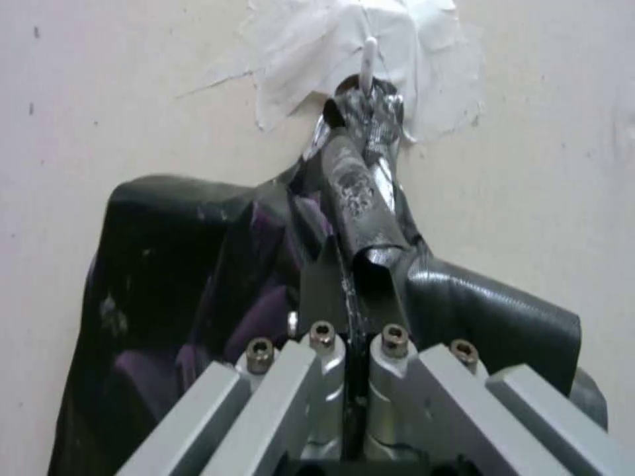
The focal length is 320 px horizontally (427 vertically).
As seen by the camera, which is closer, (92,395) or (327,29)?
(92,395)

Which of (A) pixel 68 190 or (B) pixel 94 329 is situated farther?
(A) pixel 68 190

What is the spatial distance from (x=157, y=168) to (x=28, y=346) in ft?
0.503

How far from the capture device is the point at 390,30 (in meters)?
0.211

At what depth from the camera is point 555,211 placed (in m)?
0.206

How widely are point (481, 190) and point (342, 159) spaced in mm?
116

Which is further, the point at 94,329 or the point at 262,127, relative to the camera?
the point at 262,127

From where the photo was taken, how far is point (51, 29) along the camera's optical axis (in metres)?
0.250

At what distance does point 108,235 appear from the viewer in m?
0.156

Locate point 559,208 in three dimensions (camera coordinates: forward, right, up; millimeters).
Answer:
(206, 155, 14)

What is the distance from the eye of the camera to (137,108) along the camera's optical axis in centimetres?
23.9

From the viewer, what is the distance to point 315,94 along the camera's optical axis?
0.733 ft

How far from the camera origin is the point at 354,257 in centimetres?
11.7

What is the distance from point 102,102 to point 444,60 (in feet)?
0.816

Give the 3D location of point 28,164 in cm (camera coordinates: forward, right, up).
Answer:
(25.3, -23.0, 4.4)

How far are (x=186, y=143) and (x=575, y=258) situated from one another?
27.0 centimetres

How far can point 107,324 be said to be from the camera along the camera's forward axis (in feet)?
0.514
